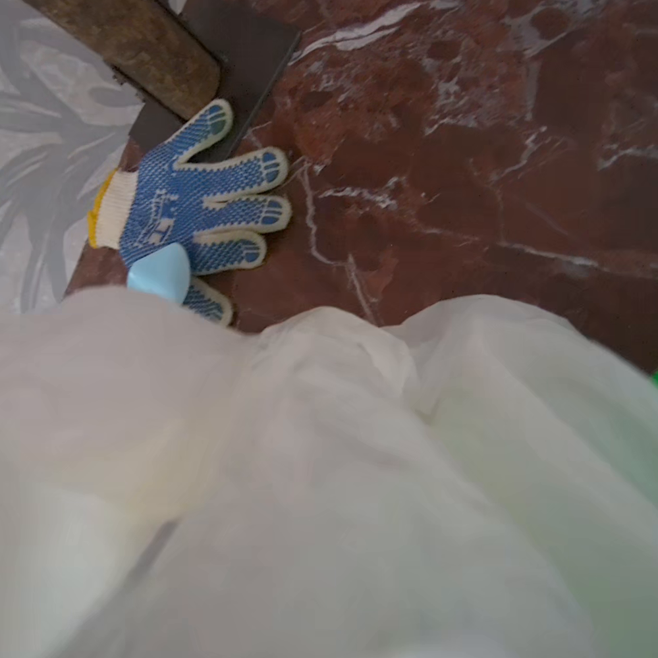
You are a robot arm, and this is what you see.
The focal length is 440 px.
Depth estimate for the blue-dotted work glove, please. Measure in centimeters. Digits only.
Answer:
35.7
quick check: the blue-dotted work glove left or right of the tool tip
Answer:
left
